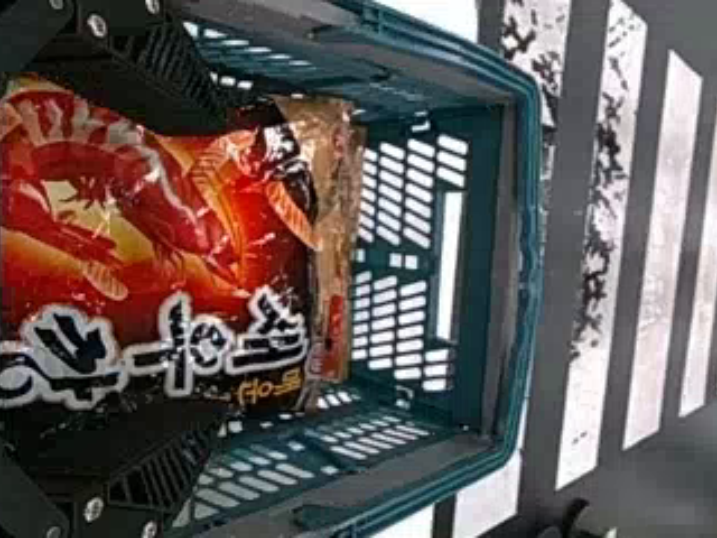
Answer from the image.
Operator: distance from camera to the point at (711, 48), in feet? Use a full sentence.
Robot: The point at (711, 48) has a depth from the camera of 9.3 ft.
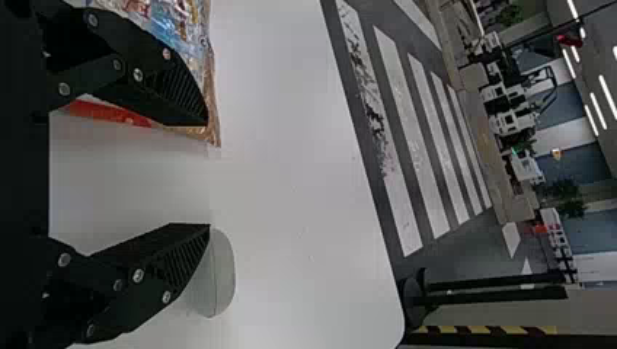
Operator: distance from camera to the scanner at (221, 272), in feet? Use a full sentence.
Robot: The scanner at (221, 272) has a depth from the camera of 0.8 ft.
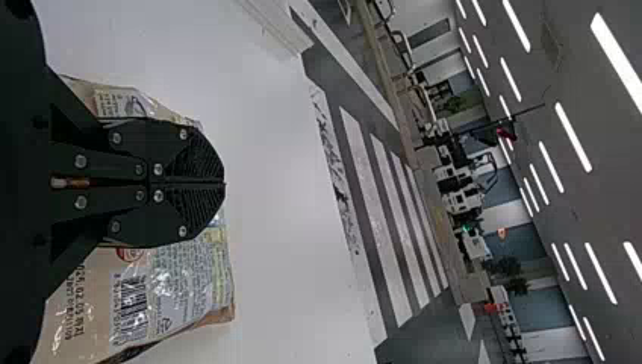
Operator: distance from camera to the point at (568, 125), in feet? Use a full sentence.
Robot: The point at (568, 125) has a depth from the camera of 17.6 ft.
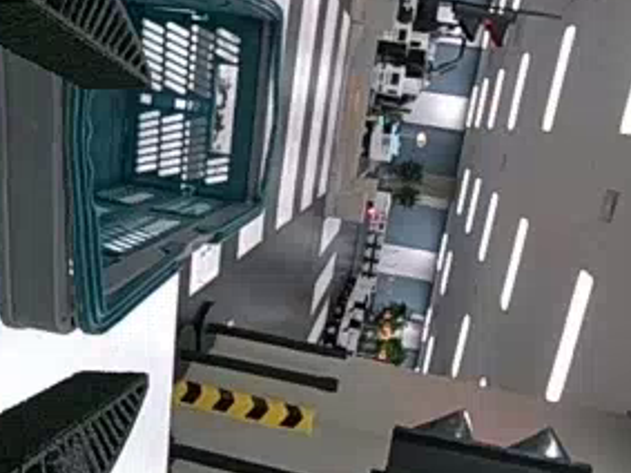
Operator: distance from camera to the point at (208, 440), in feet? Use a full sentence.
Robot: The point at (208, 440) has a depth from the camera of 9.0 ft.
